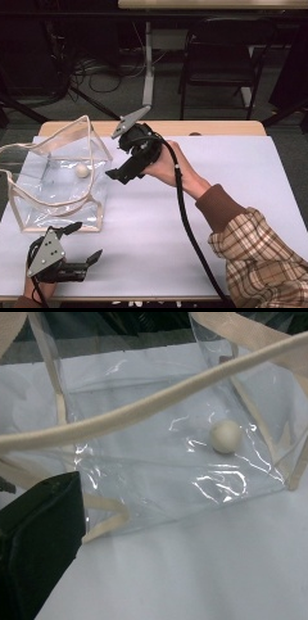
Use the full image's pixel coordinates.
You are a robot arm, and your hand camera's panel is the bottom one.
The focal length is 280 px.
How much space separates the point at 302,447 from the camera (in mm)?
261

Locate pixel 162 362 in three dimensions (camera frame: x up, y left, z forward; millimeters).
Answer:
(153, -13, 416)

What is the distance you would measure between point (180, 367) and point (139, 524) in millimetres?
243

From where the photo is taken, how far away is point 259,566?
27.1 centimetres

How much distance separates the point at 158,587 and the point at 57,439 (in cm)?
19.5

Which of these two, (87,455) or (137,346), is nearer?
(87,455)

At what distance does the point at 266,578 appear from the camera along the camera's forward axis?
0.265 meters

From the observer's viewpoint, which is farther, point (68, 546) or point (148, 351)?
point (148, 351)

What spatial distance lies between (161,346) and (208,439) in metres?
0.184

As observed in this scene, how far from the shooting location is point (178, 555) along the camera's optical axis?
0.279 metres

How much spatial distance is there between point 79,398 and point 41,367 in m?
0.078

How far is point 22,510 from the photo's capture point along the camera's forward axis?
2.67 inches

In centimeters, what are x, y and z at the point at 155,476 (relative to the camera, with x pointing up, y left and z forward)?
(-1.3, -0.3, 32.2)

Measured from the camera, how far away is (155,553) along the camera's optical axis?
11.04 inches

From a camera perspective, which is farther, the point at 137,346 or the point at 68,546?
the point at 137,346

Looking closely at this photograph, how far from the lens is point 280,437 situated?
1.136 ft

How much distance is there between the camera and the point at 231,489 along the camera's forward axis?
0.313 meters
